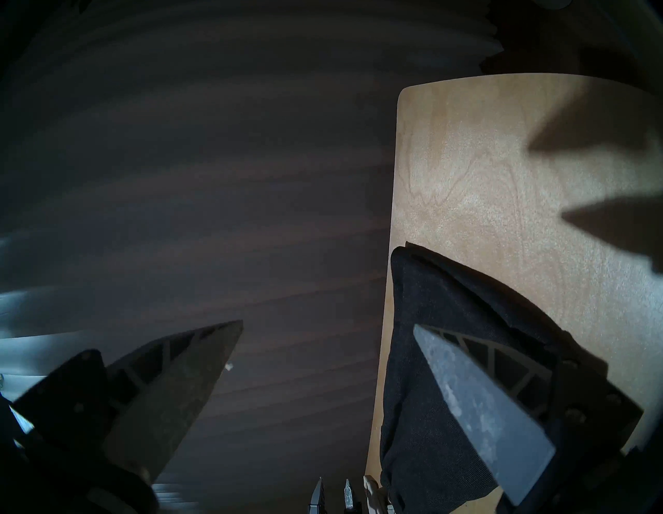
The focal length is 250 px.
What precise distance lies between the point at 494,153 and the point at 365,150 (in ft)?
2.202

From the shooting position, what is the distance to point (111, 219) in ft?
2.220

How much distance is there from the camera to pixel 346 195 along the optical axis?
0.852 m

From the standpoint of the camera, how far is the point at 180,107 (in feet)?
1.997

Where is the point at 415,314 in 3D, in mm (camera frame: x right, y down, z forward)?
(101, 69, 287)

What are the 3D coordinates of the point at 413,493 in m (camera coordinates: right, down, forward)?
(0.129, 0.358, 0.315)

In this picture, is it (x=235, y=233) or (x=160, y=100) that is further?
(x=235, y=233)

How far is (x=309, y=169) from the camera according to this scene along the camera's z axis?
2.555 feet

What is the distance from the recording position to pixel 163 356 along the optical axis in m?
0.070

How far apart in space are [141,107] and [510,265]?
2.810ft

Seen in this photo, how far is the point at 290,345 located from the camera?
109.1 cm

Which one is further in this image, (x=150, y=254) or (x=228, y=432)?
(x=228, y=432)

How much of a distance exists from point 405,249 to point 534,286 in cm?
15.9

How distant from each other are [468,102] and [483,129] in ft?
0.094

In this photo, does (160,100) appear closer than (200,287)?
Yes

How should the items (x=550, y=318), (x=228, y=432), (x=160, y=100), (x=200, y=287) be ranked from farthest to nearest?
(x=228, y=432) > (x=200, y=287) > (x=160, y=100) > (x=550, y=318)

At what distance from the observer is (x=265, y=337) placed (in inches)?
40.60

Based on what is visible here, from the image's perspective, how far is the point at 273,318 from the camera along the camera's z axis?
99.9cm

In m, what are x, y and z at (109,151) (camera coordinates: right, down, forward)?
(-0.609, -0.292, 0.597)

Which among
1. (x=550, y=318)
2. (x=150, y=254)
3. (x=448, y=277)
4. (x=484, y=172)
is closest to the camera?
(x=550, y=318)

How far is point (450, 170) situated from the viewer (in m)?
0.231

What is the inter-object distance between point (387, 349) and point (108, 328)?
101.8cm

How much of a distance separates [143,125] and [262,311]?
725mm
